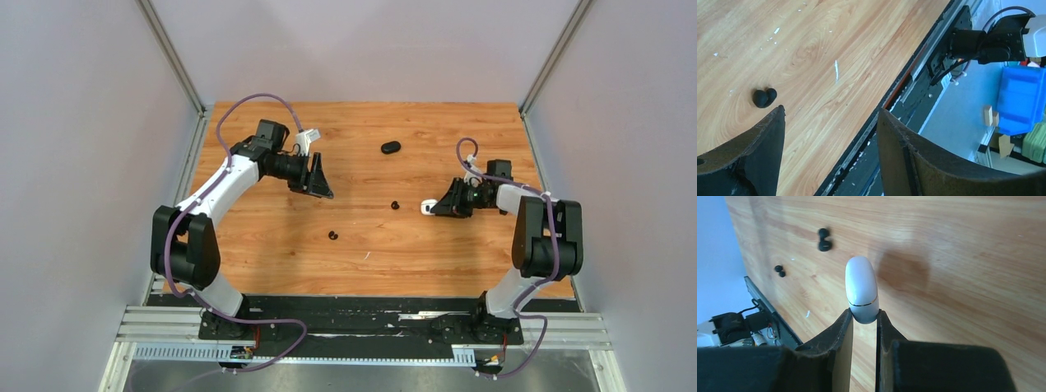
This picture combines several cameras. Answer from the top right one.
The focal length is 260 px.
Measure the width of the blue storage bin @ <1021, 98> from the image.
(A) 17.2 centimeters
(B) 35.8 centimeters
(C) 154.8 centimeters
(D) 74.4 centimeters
(A) 17.2 centimeters
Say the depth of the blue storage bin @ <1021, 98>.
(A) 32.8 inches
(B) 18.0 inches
(A) 32.8 inches
